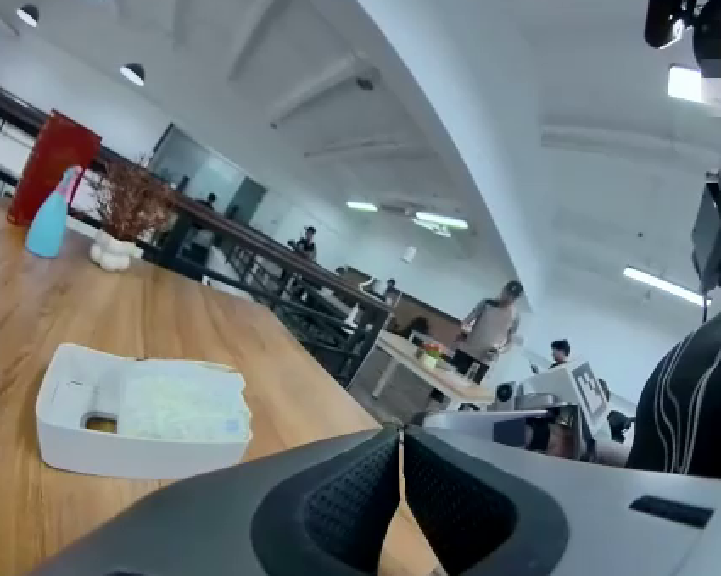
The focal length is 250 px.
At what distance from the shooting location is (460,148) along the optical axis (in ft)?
5.23

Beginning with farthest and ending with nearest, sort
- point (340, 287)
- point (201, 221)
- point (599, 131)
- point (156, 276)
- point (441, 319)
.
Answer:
1. point (441, 319)
2. point (599, 131)
3. point (340, 287)
4. point (201, 221)
5. point (156, 276)

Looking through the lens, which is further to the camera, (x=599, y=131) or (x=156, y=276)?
(x=599, y=131)

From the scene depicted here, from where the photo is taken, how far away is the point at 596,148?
180.7 centimetres

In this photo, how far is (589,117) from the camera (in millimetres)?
1703

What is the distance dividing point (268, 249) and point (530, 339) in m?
4.54

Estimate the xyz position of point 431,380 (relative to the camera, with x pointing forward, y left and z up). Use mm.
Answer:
(1592, -466, -616)

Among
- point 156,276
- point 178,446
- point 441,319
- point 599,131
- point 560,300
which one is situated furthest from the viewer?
point 441,319

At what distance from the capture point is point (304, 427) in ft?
1.40

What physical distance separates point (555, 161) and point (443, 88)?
210.3cm

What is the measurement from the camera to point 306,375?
64.1 cm

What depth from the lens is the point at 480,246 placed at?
16.577 ft

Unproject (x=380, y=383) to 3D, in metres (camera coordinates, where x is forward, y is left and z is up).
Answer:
(2.797, -0.219, -1.093)

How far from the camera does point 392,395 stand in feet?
10.02

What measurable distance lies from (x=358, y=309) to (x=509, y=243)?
1942 millimetres

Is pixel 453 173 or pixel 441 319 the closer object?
pixel 453 173

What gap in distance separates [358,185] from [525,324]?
465.2 cm

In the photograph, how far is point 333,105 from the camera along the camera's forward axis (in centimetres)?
385.1

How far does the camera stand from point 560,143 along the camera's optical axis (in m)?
2.09

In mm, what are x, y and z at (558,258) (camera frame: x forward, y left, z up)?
(3986, -3693, 609)

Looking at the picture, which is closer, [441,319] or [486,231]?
[486,231]

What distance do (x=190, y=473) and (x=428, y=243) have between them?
5.69m

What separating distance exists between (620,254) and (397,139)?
4.04 metres
